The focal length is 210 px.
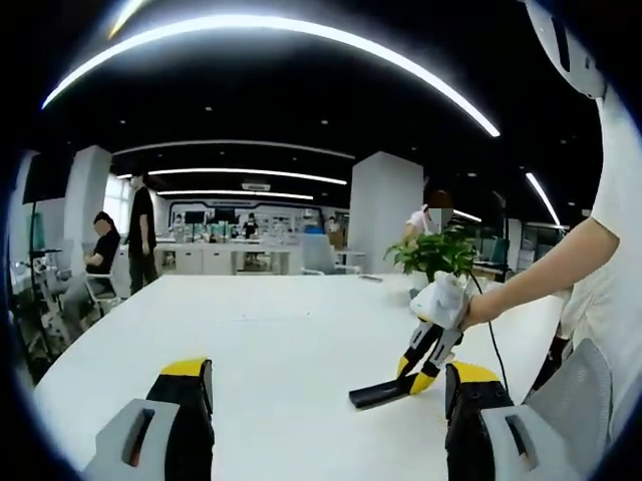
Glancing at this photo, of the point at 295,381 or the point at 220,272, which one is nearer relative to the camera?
the point at 295,381

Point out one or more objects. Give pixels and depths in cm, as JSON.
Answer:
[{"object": "leafy green potted plant", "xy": [433, 257], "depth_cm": 74.4}, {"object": "smooth white desk", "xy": [271, 341], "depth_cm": 45.0}]

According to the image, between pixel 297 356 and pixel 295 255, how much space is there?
2.27 meters

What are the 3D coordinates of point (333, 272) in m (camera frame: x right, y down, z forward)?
(0.016, 0.146, 2.075)

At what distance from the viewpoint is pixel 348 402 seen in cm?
27.3

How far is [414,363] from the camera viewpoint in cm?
32.1

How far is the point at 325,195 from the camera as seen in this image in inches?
191.45

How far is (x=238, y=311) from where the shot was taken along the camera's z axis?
59.9 centimetres

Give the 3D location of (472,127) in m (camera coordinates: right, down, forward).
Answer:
(1.680, -1.543, 1.752)

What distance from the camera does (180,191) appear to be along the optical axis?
4.01m

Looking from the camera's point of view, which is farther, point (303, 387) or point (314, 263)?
point (314, 263)

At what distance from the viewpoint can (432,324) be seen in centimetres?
31.4

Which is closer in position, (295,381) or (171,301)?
(295,381)

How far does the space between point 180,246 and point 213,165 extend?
7.709 feet

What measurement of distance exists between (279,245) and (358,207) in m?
1.53

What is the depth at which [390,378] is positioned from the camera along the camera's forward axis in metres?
0.34

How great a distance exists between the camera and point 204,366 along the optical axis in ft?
0.28

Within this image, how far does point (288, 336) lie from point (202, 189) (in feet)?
16.69
